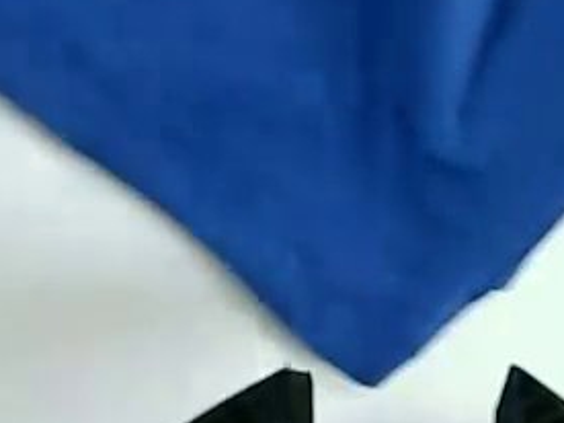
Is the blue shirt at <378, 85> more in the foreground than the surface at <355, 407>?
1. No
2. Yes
2.
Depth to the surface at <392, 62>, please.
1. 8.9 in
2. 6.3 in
2.
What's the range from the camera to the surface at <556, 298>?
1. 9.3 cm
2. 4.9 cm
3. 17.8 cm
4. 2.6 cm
3.
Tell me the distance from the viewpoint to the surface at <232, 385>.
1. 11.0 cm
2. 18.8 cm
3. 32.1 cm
2.
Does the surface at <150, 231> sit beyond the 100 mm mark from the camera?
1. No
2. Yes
2.
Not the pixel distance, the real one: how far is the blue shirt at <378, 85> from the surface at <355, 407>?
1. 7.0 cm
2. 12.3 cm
1.
